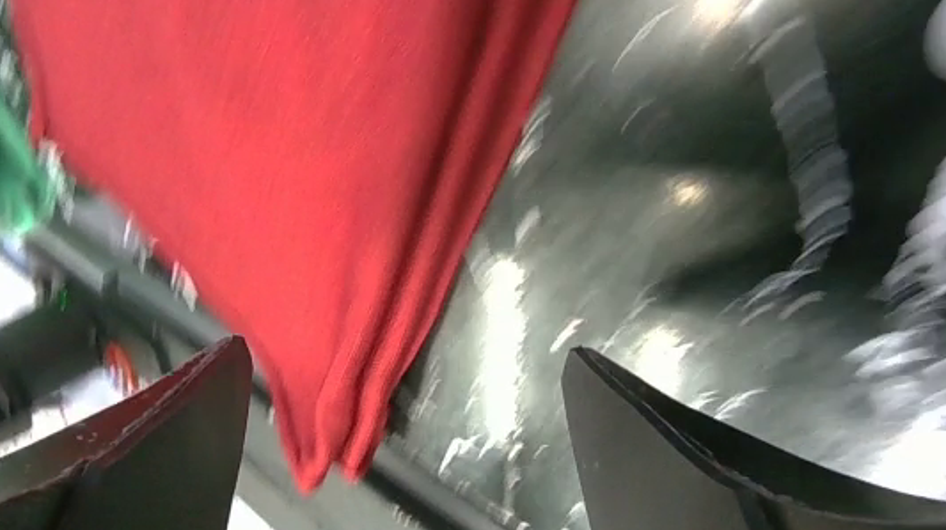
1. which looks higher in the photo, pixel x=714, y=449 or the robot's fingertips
The robot's fingertips.
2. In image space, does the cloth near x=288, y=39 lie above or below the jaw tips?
Above.
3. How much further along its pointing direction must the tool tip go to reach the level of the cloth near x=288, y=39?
0.085 meters.
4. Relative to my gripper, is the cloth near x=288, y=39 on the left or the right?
Left.
